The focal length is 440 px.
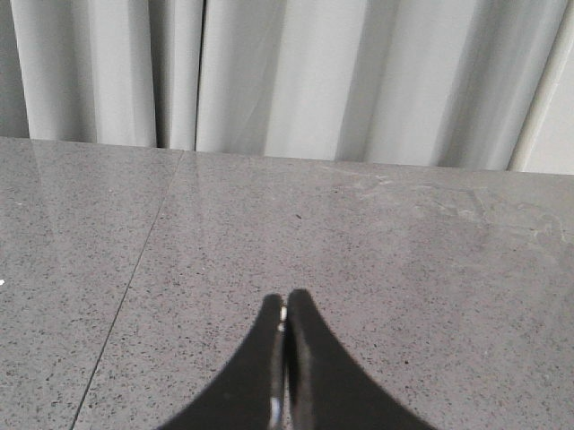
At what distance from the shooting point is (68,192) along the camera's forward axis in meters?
0.54

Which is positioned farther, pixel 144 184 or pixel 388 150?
pixel 388 150

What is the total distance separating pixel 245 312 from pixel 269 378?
12.60 inches

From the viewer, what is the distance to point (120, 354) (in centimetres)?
33.4

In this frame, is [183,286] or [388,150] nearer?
[183,286]

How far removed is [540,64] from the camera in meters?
0.67

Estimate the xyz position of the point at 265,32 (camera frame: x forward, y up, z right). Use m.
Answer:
(0.651, 0.252, -0.028)

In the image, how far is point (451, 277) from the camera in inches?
18.20

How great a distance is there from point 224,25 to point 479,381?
1.687 ft

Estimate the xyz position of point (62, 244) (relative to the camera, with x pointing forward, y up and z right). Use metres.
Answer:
(0.447, -0.040, -0.223)

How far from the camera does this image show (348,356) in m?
0.08

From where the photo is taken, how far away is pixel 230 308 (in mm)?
389

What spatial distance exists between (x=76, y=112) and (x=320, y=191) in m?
0.39

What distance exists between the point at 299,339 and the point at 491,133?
0.75 metres

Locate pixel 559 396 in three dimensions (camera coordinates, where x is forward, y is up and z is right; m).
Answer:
(0.338, -0.146, 0.209)

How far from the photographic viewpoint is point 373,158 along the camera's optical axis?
0.77 meters

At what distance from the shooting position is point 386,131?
2.439 ft

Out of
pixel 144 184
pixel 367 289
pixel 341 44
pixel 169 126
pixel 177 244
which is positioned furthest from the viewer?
pixel 169 126

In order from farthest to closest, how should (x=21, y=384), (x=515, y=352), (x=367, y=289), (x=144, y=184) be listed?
1. (x=144, y=184)
2. (x=367, y=289)
3. (x=515, y=352)
4. (x=21, y=384)

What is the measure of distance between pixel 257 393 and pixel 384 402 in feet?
0.06

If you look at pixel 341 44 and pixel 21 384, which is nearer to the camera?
pixel 21 384

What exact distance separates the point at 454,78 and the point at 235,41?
332 mm

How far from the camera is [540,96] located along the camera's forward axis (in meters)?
0.69
